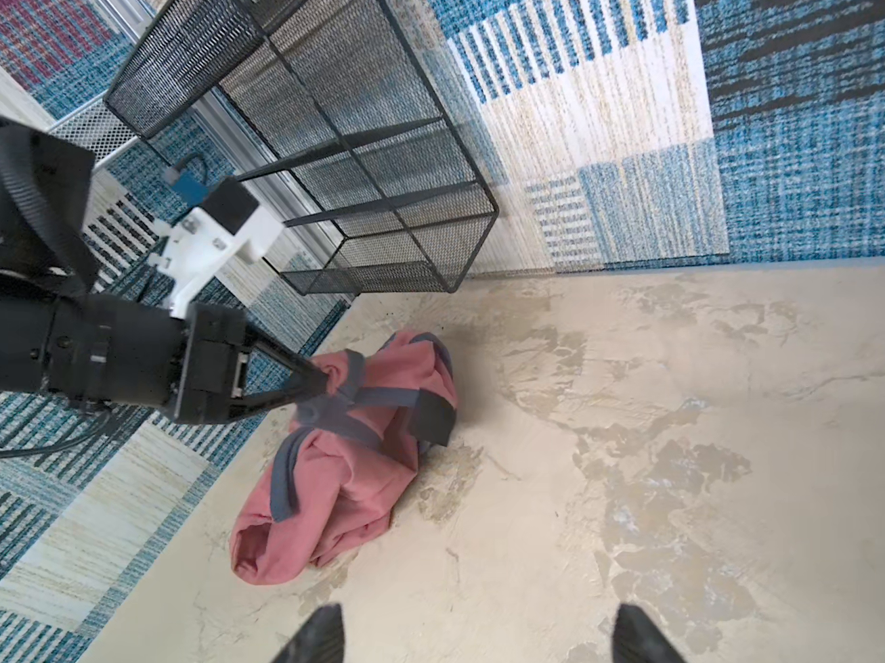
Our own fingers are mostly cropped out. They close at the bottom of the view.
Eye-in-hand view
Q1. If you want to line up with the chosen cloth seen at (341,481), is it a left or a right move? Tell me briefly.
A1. Easy: left.

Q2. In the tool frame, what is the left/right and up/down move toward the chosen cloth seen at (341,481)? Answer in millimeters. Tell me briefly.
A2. You'd move 113 mm to the left and 166 mm down.

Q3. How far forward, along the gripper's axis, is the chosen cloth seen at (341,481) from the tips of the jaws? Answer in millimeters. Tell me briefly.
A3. Something like 252 mm.

